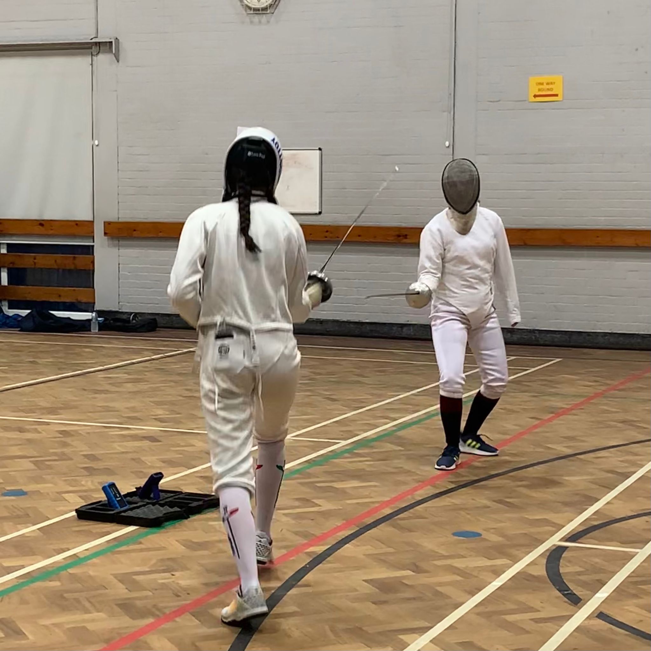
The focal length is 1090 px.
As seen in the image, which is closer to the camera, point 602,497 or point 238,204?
point 238,204

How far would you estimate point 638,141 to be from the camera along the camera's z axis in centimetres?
977

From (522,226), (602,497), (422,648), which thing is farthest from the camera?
(522,226)

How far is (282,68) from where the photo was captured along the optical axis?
10758mm

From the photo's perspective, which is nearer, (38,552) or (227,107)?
(38,552)

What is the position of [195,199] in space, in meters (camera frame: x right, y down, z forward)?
(-1.33, -1.29, 11.18)

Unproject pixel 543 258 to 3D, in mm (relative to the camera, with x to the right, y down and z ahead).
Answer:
(2023, -619, 10180)

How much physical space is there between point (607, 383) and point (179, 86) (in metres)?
5.48

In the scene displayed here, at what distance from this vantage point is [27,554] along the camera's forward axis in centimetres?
379

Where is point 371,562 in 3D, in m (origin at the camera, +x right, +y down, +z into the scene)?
(0.16, 0.80, 3.72)

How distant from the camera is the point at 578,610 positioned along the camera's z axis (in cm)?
323

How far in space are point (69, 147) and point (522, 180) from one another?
477 cm

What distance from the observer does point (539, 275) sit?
33.4 feet

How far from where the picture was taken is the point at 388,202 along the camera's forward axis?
1061 centimetres

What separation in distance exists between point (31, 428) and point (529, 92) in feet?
19.5

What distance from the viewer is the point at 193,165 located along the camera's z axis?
36.5ft

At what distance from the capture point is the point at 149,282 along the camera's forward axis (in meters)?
11.4

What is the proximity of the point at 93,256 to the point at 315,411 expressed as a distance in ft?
18.2

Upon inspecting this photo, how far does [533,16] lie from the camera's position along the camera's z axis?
9.97 meters

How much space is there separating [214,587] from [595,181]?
7.39 m

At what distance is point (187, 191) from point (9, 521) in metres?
7.30

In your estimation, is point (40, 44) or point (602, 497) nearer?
point (602, 497)

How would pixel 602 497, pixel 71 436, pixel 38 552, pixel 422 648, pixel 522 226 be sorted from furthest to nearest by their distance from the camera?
pixel 522 226, pixel 71 436, pixel 602 497, pixel 38 552, pixel 422 648
